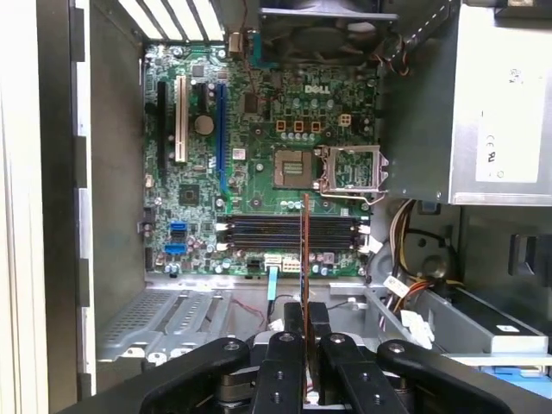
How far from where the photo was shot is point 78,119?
0.207 m

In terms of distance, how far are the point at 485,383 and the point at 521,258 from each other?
193 millimetres

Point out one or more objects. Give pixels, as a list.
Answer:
- ram (304, 245)

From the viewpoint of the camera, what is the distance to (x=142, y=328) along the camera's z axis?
0.279 m

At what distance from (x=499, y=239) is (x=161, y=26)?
14.75 inches

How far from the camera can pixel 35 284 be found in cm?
38.5

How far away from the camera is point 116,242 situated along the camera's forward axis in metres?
0.302

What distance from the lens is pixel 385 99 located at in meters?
0.361

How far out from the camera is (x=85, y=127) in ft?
0.686

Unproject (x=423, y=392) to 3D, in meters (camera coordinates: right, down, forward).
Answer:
(0.042, 0.052, 0.097)

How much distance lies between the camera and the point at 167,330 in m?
0.275

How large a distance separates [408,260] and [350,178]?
4.61 inches

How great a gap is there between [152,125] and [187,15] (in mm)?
115

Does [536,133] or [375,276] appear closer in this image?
[536,133]

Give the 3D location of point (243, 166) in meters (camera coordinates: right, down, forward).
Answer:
(-0.035, -0.048, 0.364)

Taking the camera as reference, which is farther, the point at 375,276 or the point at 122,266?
the point at 375,276

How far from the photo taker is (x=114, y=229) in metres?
0.300

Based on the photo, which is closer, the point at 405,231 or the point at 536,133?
the point at 536,133
